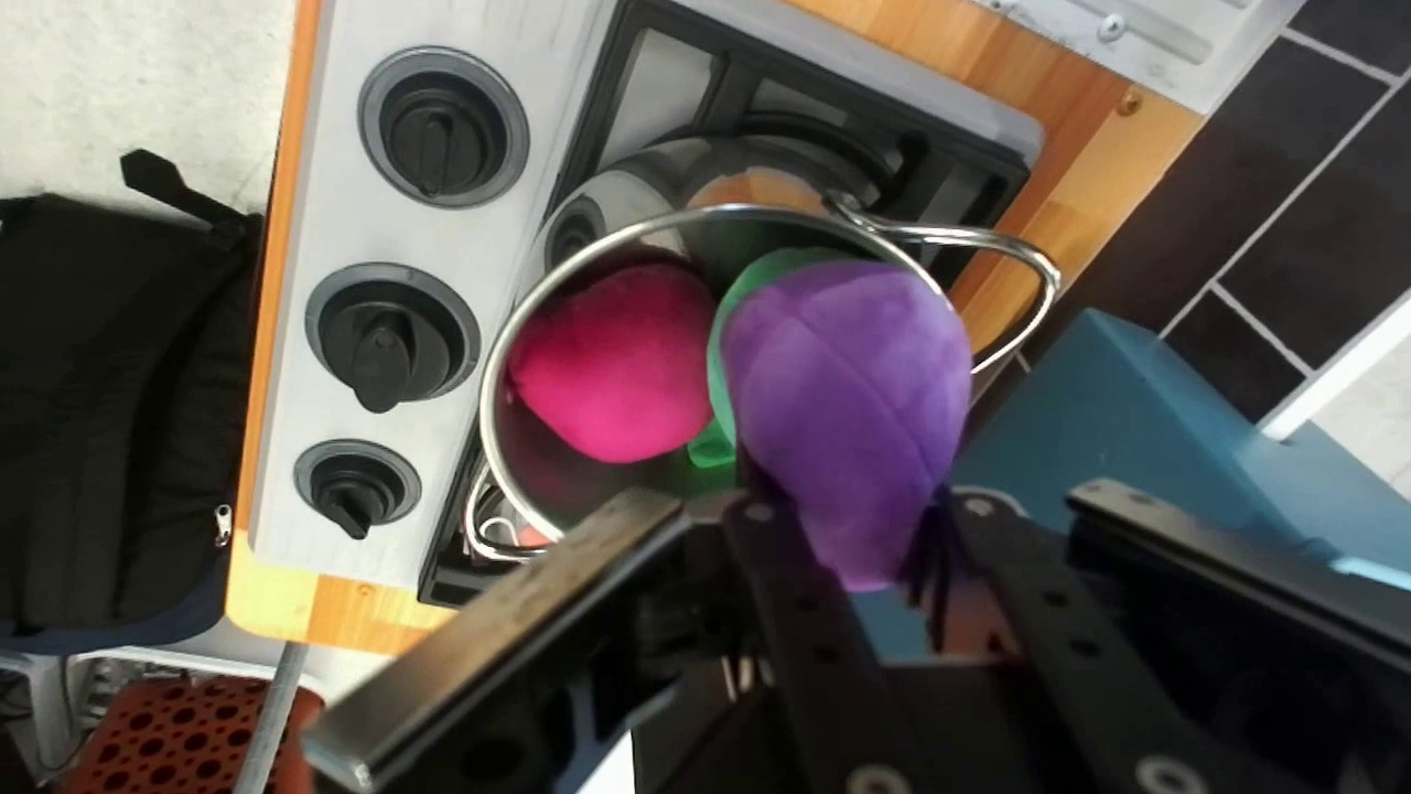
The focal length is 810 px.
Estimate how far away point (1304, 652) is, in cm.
10.2
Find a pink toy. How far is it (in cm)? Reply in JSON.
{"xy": [616, 364], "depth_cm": 22.8}
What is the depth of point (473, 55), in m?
0.234
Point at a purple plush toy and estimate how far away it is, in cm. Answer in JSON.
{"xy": [844, 386], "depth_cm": 13.3}
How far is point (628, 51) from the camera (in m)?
0.229
